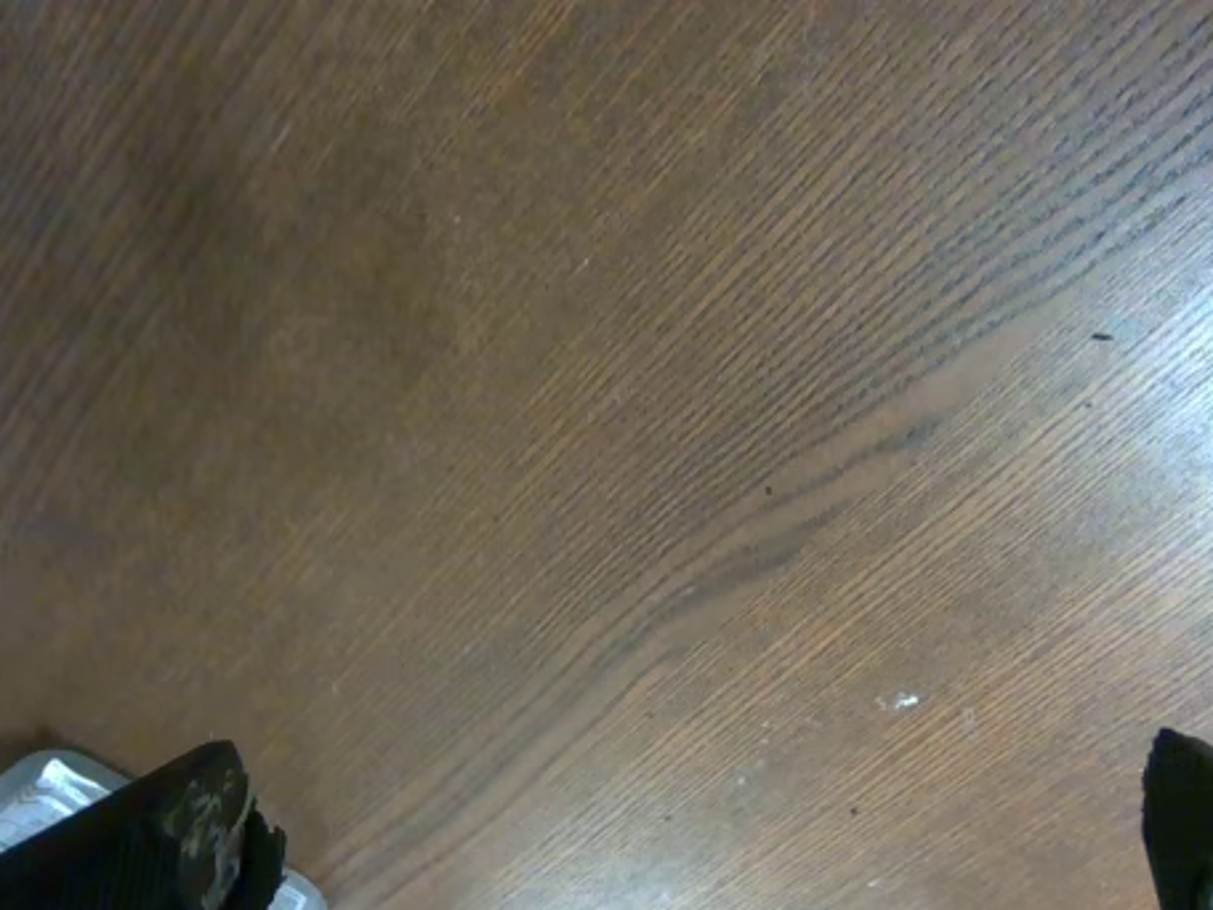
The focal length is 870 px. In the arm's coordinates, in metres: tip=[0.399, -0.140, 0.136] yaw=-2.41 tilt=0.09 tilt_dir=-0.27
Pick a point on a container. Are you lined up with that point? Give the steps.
Container: at (9, 810)
Going straight down, the gripper lands at: (696, 422)
Gap right in the picture ≈ -0.200 m
Gap up in the picture ≈ -0.115 m
Picture right, in the arm's axes = (cos(yaw), sin(yaw)) = (cos(-2.41), sin(-2.41)) = (-0.744, -0.668)
Picture up, in the arm's axes = (-sin(yaw), cos(yaw)) = (0.668, -0.744)
Move = gap right × picture right + gap up × picture up = -0.200 × (-0.744, -0.668) + (-0.115) × (0.668, -0.744) = (0.072, 0.219) m
New position = tip + move = (0.399, -0.140) + (0.072, 0.219) = (0.471, 0.079) m
Distance to move = √(0.072² + 0.219²) = 0.231 m
Lined up (within 0.02 m)? 0.231 ≥ 0.02, so no
